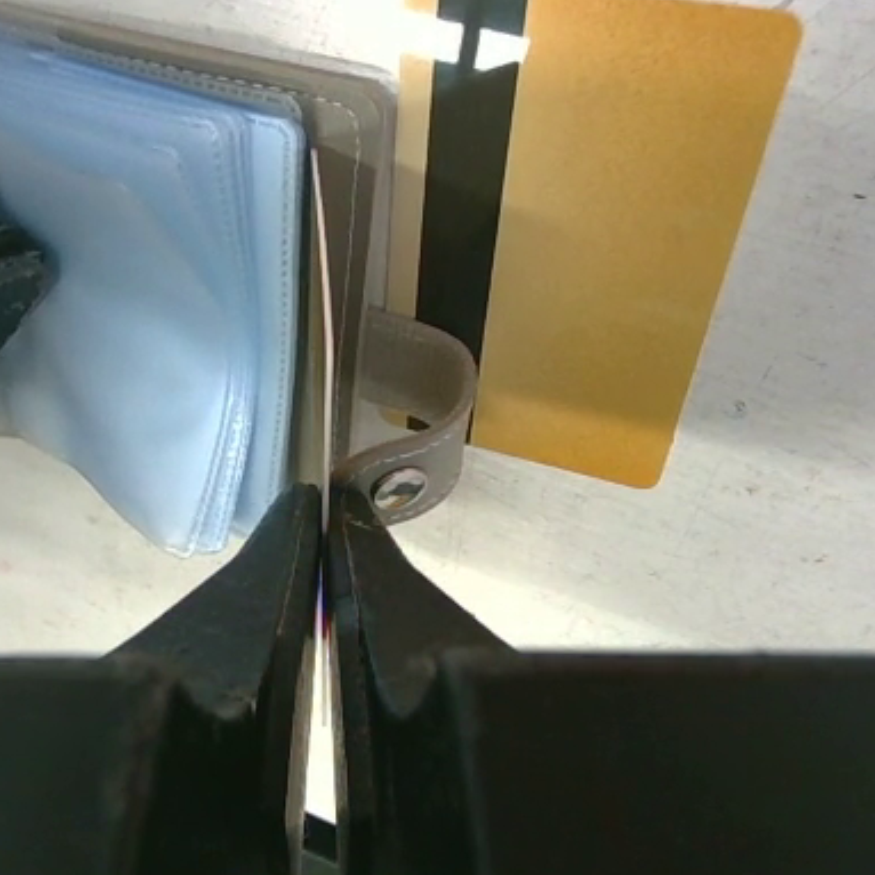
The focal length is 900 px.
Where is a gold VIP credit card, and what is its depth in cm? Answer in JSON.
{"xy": [585, 129], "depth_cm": 13.1}
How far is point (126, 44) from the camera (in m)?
0.151
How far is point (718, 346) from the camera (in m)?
0.145
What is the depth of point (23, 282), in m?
0.173
